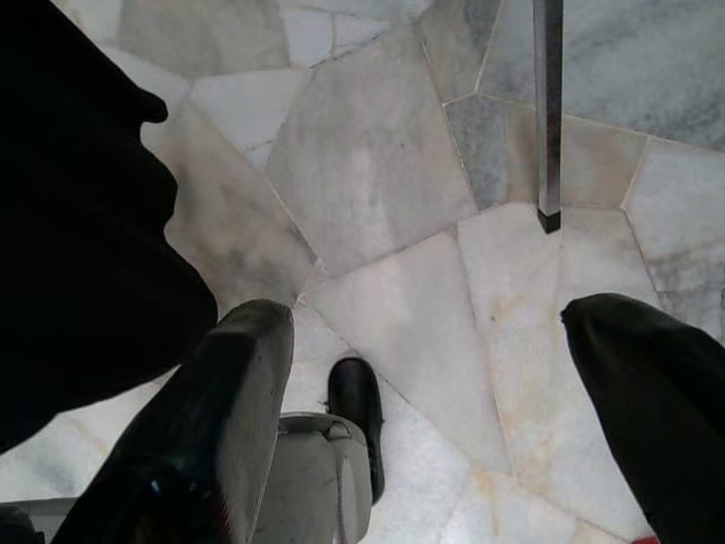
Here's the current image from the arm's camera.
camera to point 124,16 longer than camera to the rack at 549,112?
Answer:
Yes
